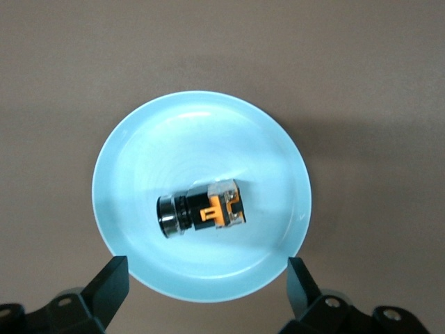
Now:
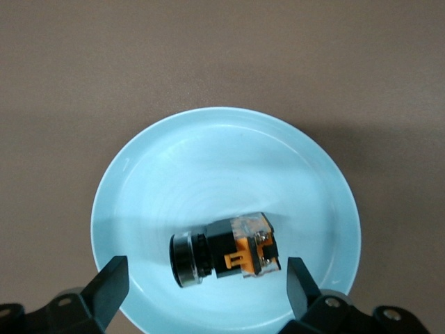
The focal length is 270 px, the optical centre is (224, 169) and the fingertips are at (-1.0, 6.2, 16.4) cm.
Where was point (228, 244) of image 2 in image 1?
[204, 202]
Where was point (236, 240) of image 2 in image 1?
[210, 198]
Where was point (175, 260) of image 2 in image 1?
[161, 216]
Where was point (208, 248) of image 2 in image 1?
[188, 206]
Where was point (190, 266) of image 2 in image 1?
[174, 220]
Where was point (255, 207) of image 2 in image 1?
[228, 175]
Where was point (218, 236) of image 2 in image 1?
[196, 196]
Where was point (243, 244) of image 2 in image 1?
[215, 201]
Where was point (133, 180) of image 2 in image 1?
[127, 153]
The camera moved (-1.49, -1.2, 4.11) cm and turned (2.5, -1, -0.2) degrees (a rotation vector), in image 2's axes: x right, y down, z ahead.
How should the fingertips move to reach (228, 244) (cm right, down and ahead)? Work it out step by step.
Same point in image 1: (204, 202)
Lens distortion: small
With the camera's turn undone = (204, 202) rotated by (-2.5, 1, 0.2) degrees = (208, 214)
Parallax in y = 214 - 244 = -30 px
Pixels from centre = 214 - 169 = 45 px
Depth = (focal length * move down - pixels from centre * move ahead) / parallax = (270 * (-1.2) - 45 * 4.11) / (-30) = (-324 - 184.95) / (-30) = -508.95 / (-30) = 17.0 cm
Right of the camera = (x - centre x) * depth / focal length = (228 - 224) * 17.0 / 270 = 0.3 cm
Down from the camera = (y - centre y) * depth / focal length = (244 - 169) * 17.0 / 270 = 4.7 cm
From the fingertips = (right, down, depth) - fingertips = (0.3, 4.7, 17.0) - (-1.0, 6.2, 16.4) = (1.3, -1.5, 0.6) cm
Between the fingers? maybe
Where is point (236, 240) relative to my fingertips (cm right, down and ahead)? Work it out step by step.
Same point in image 1: (210, 198)
Lens distortion: small
With the camera's turn undone = (210, 198) rotated by (-2.5, 1, 0.2) degrees = (215, 210)
Parallax in y = 210 - 240 = -30 px
Pixels from centre = 210 - 169 = 41 px
Depth = (focal length * move down - pixels from centre * move ahead) / parallax = (270 * (-1.2) - 41 * 4.11) / (-30) = (-324 - 168.51) / (-30) = -492.51 / (-30) = 16.4 cm
Right of the camera = (x - centre x) * depth / focal length = (236 - 224) * 16.4 / 270 = 0.7 cm
Down from the camera = (y - centre y) * depth / focal length = (240 - 169) * 16.4 / 270 = 4.3 cm
From the fingertips = (right, down, depth) - fingertips = (0.7, 4.3, 16.4) - (-1.0, 6.2, 16.4) = (1.7, -1.9, 0.0) cm
Between the fingers? no
